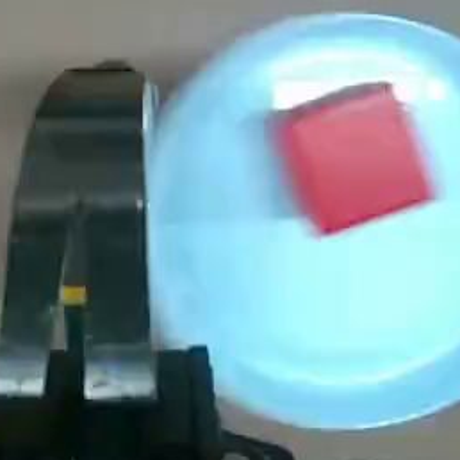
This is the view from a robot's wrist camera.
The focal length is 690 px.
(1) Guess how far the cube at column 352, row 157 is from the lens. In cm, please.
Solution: 26.6 centimetres
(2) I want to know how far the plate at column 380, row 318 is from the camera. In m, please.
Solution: 0.315 metres
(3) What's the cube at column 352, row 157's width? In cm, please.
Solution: 5.3 centimetres
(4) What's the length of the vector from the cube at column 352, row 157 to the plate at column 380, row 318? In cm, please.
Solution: 9.2 centimetres
